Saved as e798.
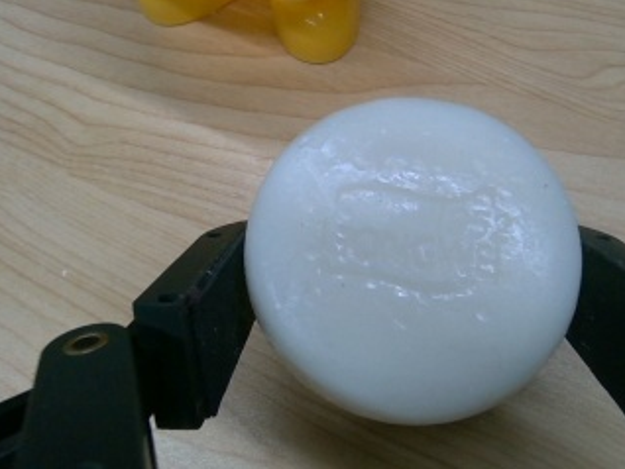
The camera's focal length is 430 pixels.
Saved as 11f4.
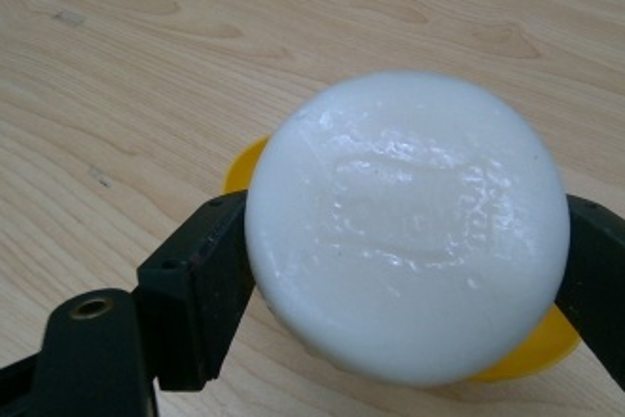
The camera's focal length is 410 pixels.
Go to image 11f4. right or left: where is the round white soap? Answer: right
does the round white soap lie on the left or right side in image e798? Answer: right
